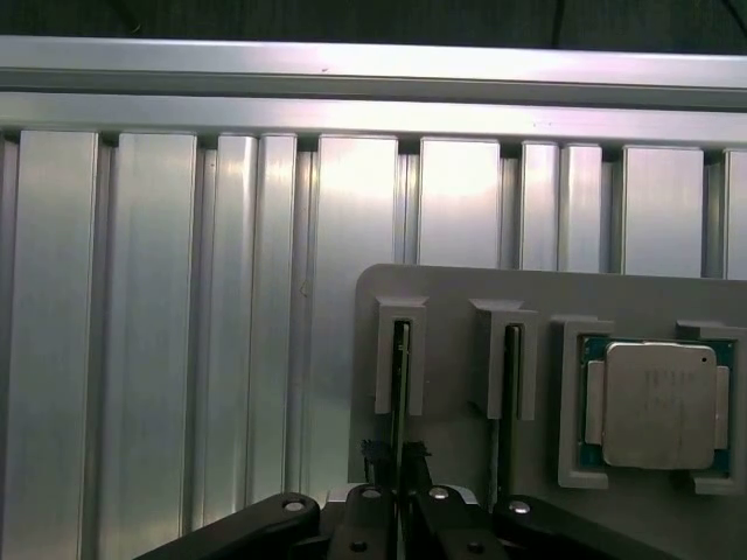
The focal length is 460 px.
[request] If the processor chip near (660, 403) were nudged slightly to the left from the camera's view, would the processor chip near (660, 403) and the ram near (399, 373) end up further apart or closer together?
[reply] closer together
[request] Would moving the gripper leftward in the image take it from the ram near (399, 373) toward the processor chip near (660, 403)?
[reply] no
